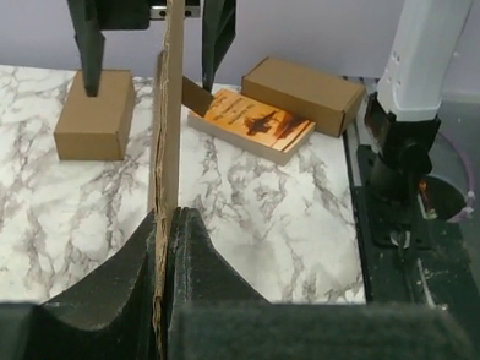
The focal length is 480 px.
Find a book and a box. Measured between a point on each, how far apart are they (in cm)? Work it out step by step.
Book: pixel (257, 127), depth ≈ 75.0 cm
Box: pixel (326, 98), depth ≈ 75.9 cm
Difference in the image plane ≈ 12.0 cm
Depth difference = 75.9 − 75.0 = 0.9 cm
Straight-line distance = √(difference in the image plane² + depth difference²) = √(12.0² + 0.9²) = 12.0 cm
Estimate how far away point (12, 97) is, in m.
0.84
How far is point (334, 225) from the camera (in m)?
0.62
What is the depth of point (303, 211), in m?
0.64
